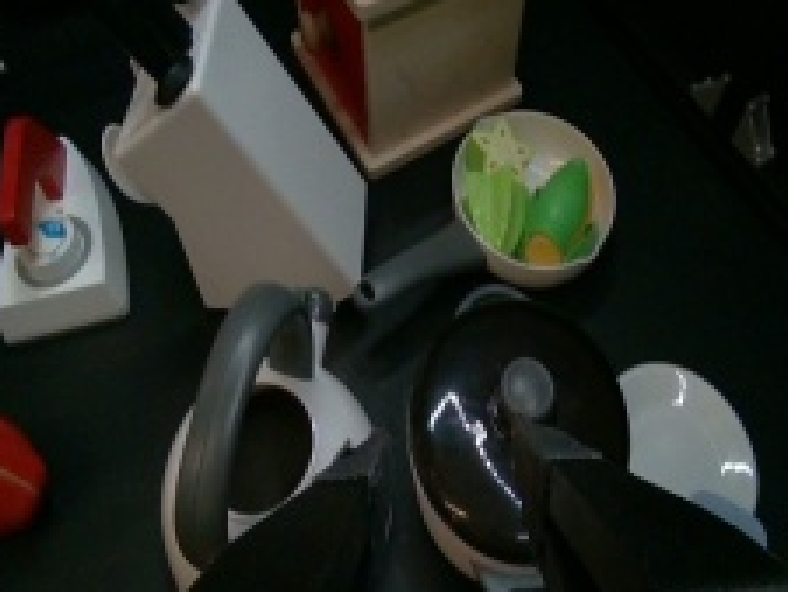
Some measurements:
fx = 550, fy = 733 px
Does the kettle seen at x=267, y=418 appear to the left or to the right of the white bowl seen at x=551, y=141 in the frame? -> left
From what you can see, is the white bowl seen at x=551, y=141 narrow enough to fit between fingers opened to 20 cm? -> yep
Would you say the white bowl seen at x=551, y=141 is closer to the viewer than the kettle, or farther from the viewer? -> farther
Which way in the image, up or down, should the robot move the white bowl seen at x=551, y=141 to put it at the kettle? -> down
